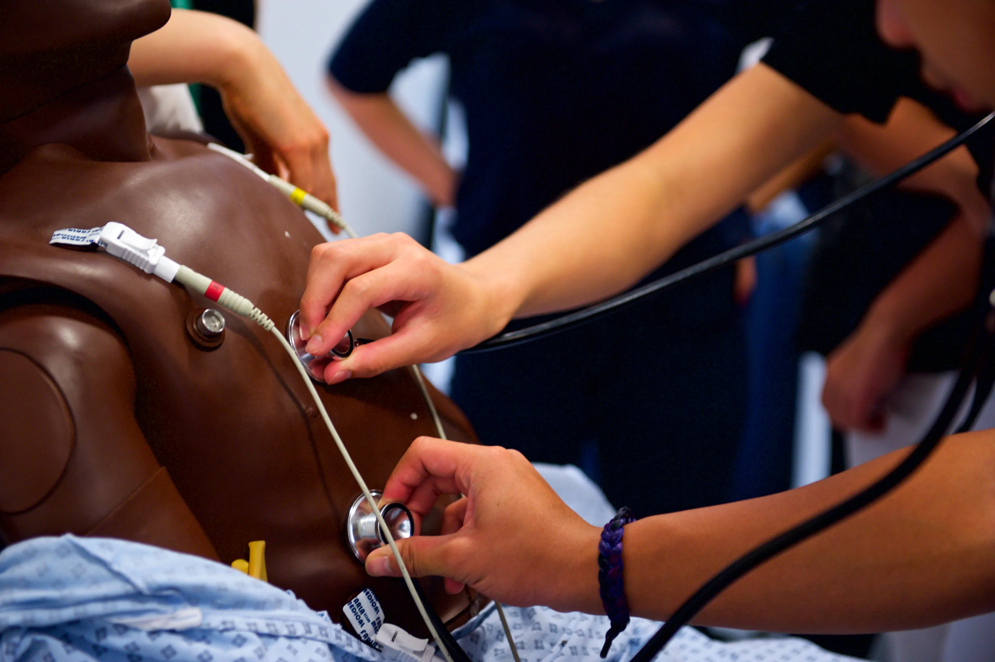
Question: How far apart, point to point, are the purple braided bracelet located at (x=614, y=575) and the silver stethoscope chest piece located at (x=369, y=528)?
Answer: 15.8 cm

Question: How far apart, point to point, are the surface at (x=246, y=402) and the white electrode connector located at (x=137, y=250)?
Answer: 11.2 cm

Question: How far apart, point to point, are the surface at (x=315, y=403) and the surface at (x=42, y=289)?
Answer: 17.5 cm

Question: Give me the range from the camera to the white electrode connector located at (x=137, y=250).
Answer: 67.8 cm

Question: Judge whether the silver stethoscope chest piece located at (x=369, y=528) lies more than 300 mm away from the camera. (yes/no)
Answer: Yes

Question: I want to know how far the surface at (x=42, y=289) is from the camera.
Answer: 67.0 cm

